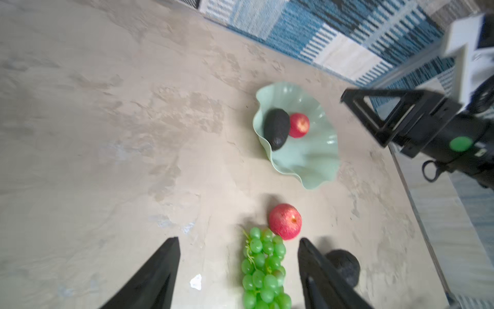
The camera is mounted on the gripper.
**how long the dark avocado at (x=276, y=121) in real life
Give it in centimetres. Digits only.**
8.5

**I'm wondering how far the red apple at (x=299, y=120) is from the fruit bowl at (x=307, y=159). Give it in centimetres. Digits only.**
9.1

**Ignore everything else; how wide is the dark avocado at (x=276, y=121)? Give it in centimetres. Digits only.**
5.7

**If I'm looking through this camera, how far away is the red apple at (x=299, y=120)? Give it in centimetres. Digits only.**
39.8

**Camera distance of the fruit bowl? Give it in centimetres. Digits only.**
41.8

